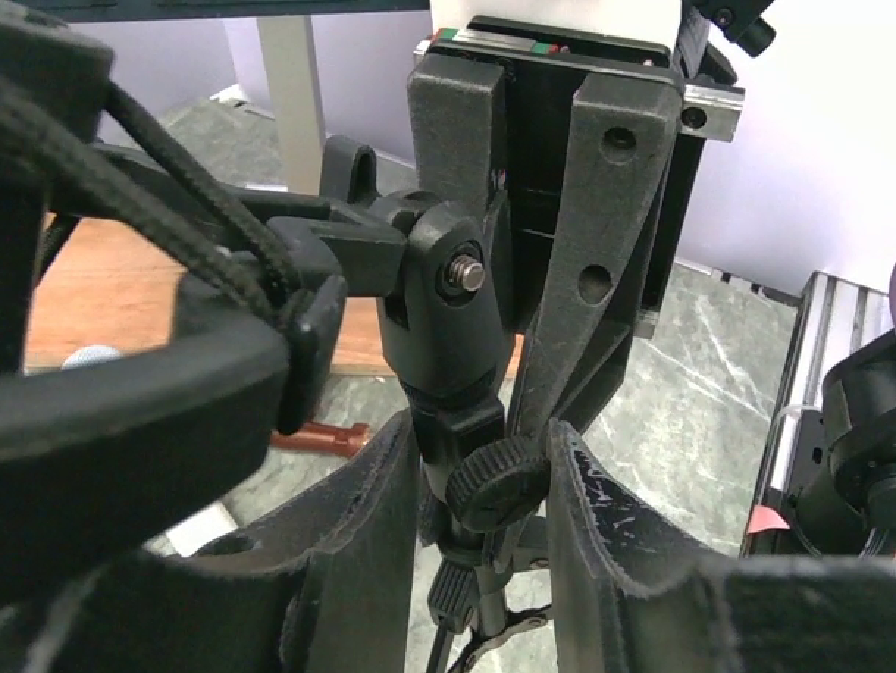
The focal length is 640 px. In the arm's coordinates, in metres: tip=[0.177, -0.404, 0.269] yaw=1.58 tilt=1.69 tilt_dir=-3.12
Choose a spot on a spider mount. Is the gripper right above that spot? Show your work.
Spider mount: pixel (450, 332)
Where the gripper would land: (489, 431)
Error right in the picture ≈ -0.010 m
Error up in the picture ≈ -0.008 m (measured in the arm's xy plane; from this camera angle, the point appears above the landing spot)
Picture right, in the arm's axes = (cos(yaw), sin(yaw)) = (cos(1.58), sin(1.58)) = (-0.009, 1.000)
Picture up, in the arm's axes = (-sin(yaw), cos(yaw)) = (-1.000, -0.009)
Move = error right · picture right + error up · picture up = -0.010 · (-0.009, 1.000) + (-0.008) · (-1.000, -0.009) = (0.008, -0.010) m
Goal = tip + move = (0.177, -0.404) + (0.008, -0.010) = (0.185, -0.414) m
Distance to move = √(0.008² + (-0.010)²) = 0.013 m
Lined up (within 0.02 m)? 0.013 < 0.02, so yes
